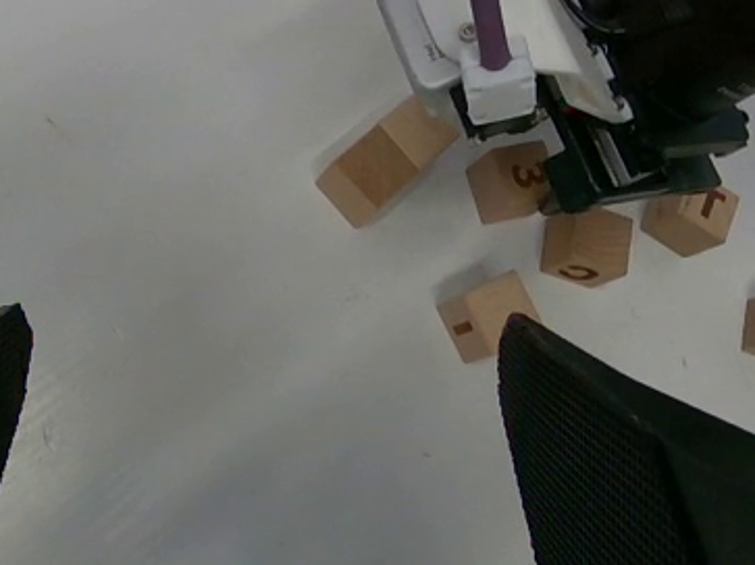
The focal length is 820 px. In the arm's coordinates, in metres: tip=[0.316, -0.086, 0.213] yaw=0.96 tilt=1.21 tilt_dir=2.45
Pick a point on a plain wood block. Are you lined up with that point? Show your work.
Plain wood block: pixel (587, 246)
Where the gripper would land if lowered vertically: (169, 422)
Gap right in the image: about 0.186 m
Gap up in the image: about 0.084 m
Image right, in the arm's axes = (cos(yaw), sin(yaw)) = (cos(0.96), sin(0.96)) = (0.574, 0.819)
Image up, in the arm's axes = (-sin(yaw), cos(yaw)) = (-0.819, 0.574)
Move = gap right * image right + gap up * image up = 0.186 * (0.574, 0.819) + 0.084 * (-0.819, 0.574) = (0.038, 0.201) m
New position = tip + move = (0.316, -0.086) + (0.038, 0.201) = (0.354, 0.115) m
Length of the move = sqrt(0.038^2 + 0.201^2) = 0.205 m
Lined up (within 0.02 m)? 0.205 >= 0.02, so no
